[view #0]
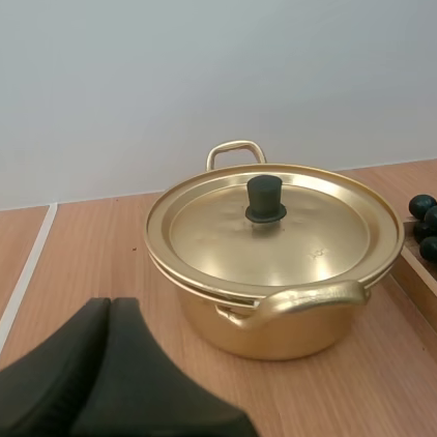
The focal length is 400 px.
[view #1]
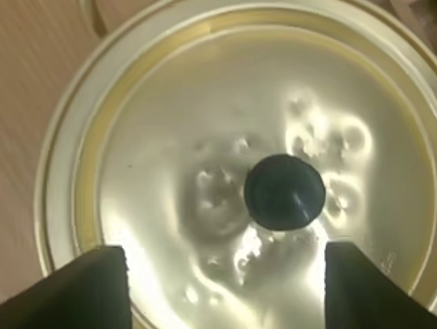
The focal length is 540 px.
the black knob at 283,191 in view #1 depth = 175 mm
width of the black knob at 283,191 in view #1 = 27 mm
